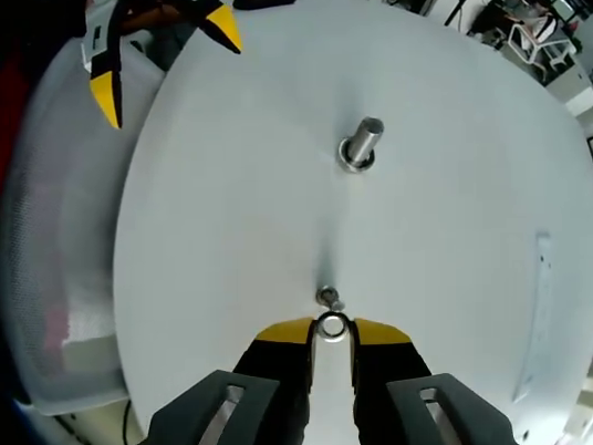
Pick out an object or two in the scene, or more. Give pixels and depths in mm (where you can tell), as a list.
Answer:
- small bolt (329,298): 192 mm
- large bolt (360,146): 183 mm
- small washer (333,328)

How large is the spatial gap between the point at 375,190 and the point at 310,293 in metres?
0.118

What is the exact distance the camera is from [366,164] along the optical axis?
0.686ft

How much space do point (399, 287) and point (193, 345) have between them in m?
0.213

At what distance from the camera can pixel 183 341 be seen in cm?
19.4

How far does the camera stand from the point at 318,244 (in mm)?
213

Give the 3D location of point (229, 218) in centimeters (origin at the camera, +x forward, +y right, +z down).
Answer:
(21.5, -6.3, -0.3)

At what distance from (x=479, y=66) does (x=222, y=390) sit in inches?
21.58

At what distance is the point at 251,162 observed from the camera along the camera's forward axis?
22.5 centimetres

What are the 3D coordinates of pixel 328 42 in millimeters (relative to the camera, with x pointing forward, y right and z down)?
(258, 36, -253)

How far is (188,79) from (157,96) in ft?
0.157

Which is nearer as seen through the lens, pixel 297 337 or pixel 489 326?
pixel 297 337

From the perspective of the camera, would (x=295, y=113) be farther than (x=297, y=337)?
Yes

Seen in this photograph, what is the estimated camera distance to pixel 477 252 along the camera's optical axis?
21.3 centimetres

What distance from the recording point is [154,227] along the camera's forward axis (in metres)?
0.213

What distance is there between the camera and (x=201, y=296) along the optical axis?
0.203 metres

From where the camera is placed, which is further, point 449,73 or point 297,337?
point 449,73

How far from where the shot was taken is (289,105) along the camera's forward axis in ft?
0.777
